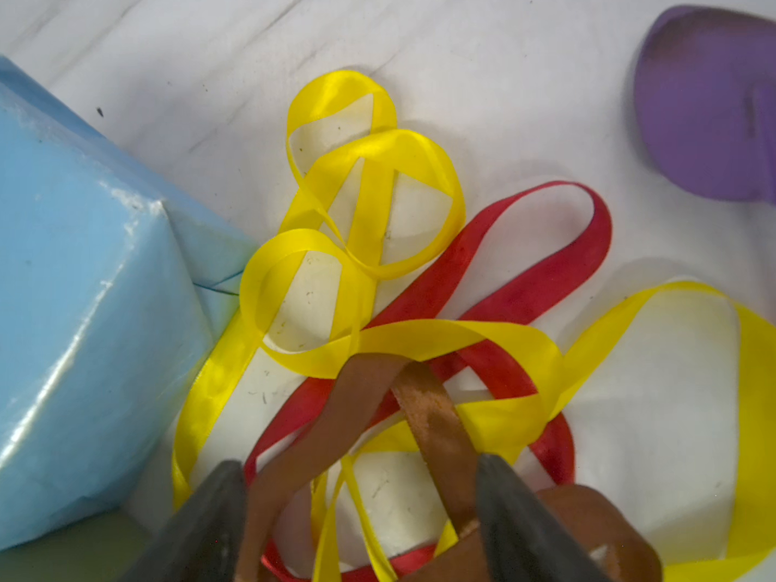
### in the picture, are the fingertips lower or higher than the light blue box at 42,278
lower

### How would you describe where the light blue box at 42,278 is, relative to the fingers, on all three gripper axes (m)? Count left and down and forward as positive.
(0.108, -0.030, 0.047)

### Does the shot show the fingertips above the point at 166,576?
yes

